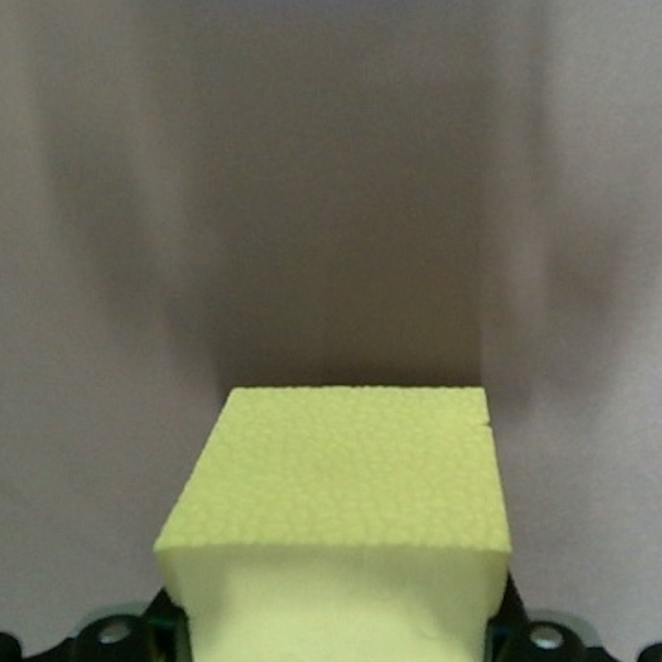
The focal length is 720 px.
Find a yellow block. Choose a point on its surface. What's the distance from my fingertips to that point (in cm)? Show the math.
Where the fingertips would meet: at (350, 593), depth ≈ 16.4 cm
Yellow block: at (334, 546), depth ≈ 11.6 cm
Forward = object depth − fingertip depth = 11.6 − 16.4 = -4.8 cm
Right of the fingertips ≈ 0.1 cm
Down from the fingertips ≈ -2.6 cm
Straight-line distance = √(forward² + right² + down²) = √((-4.8)² + 0.1² + (-2.6)²) = 5.5 cm
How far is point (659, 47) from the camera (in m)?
0.136
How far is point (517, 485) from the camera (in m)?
0.179
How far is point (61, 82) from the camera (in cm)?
17.4
